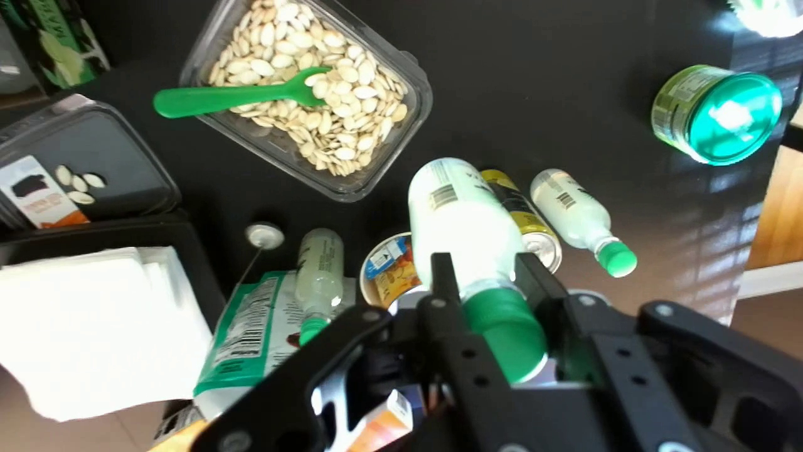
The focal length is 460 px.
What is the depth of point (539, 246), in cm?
40.6
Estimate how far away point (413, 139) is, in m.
0.48
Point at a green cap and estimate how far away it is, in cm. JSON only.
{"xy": [497, 311], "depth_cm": 13.5}
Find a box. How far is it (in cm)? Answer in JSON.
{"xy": [51, 52], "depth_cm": 33.9}
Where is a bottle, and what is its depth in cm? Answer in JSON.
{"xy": [578, 217], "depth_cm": 43.1}
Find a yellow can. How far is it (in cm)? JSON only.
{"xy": [539, 237], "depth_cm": 40.1}
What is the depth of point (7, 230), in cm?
48.1
